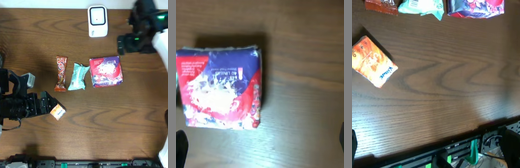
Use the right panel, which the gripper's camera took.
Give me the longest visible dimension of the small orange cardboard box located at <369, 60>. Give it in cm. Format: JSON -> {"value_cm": 7.3}
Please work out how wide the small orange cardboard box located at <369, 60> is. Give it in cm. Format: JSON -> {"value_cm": 4.8}
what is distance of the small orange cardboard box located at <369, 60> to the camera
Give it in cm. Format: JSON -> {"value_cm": 23.7}
